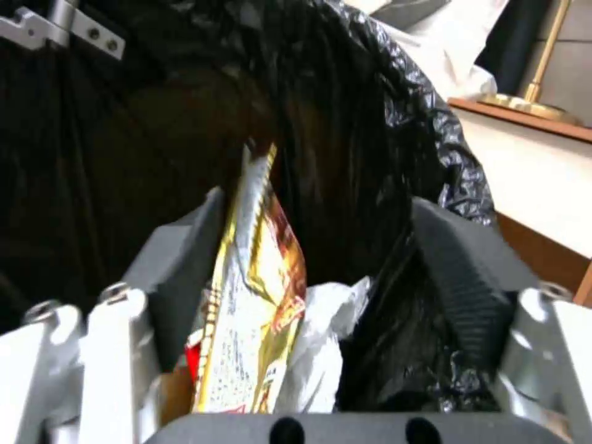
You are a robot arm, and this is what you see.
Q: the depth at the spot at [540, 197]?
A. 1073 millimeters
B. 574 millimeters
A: B. 574 millimeters
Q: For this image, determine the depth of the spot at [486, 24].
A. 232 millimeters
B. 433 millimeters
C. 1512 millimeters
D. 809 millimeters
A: D. 809 millimeters
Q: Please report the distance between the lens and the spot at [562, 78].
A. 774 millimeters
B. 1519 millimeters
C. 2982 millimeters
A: A. 774 millimeters
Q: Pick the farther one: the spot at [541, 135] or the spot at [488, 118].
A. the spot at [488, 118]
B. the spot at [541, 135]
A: A. the spot at [488, 118]
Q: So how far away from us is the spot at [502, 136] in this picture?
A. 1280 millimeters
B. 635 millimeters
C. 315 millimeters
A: B. 635 millimeters
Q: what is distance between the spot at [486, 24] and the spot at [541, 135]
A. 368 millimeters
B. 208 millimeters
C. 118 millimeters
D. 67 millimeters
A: A. 368 millimeters
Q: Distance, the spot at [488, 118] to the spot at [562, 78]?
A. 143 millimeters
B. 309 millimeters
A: B. 309 millimeters
